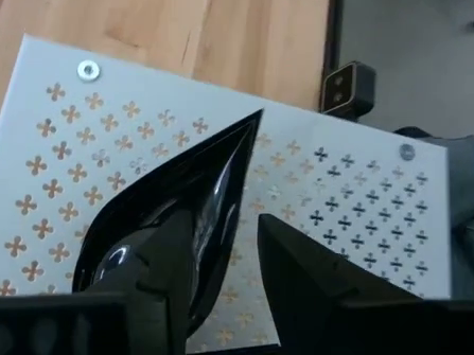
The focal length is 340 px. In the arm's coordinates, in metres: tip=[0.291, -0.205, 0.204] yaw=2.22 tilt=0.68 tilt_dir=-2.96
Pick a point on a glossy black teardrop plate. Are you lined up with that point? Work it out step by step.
Glossy black teardrop plate: pixel (196, 183)
Spot straight below the gripper: (209, 230)
Error right in the picture: about -0.004 m
Error up in the picture: about 0.018 m
Picture right, in the arm's axes = (cos(yaw), sin(yaw)) = (cos(2.22), sin(2.22)) = (-0.605, 0.797)
Picture up, in the arm's axes = (-sin(yaw), cos(yaw)) = (-0.797, -0.605)
Move = error right * picture right + error up * picture up = -0.004 * (-0.605, 0.797) + 0.018 * (-0.797, -0.605) = (-0.012, -0.014) m
Goal = tip + move = (0.291, -0.205) + (-0.012, -0.014) = (0.279, -0.219) m
Distance to move = sqrt((-0.012)^2 + (-0.014)^2) = 0.018 m
Lined up (within 0.02 m)? 0.018 < 0.02, so yes
